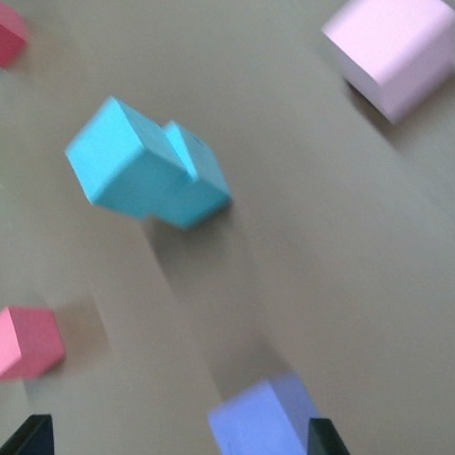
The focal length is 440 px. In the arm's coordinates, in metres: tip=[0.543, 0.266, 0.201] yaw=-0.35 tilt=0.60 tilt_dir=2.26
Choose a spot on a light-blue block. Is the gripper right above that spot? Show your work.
Light-blue block: pixel (126, 164)
Spot straight below the gripper: (334, 383)
Gap right in the image ≈ -0.109 m
Gap up in the image ≈ 0.162 m
Image right, in the arm's axes = (cos(yaw), sin(yaw)) = (cos(-0.35), sin(-0.35)) = (0.939, -0.343)
Image up, in the arm's axes = (-sin(yaw), cos(yaw)) = (0.343, 0.939)
Move = gap right × image right + gap up × image up = -0.109 × (0.939, -0.343) + 0.162 × (0.343, 0.939) = (-0.047, 0.190) m
Goal = tip + move = (0.543, 0.266) + (-0.047, 0.190) = (0.496, 0.456) m
Length of the move = √((-0.047)² + 0.190²) = 0.196 m
Lined up (within 0.02 m)? 0.196 ≥ 0.02, so no
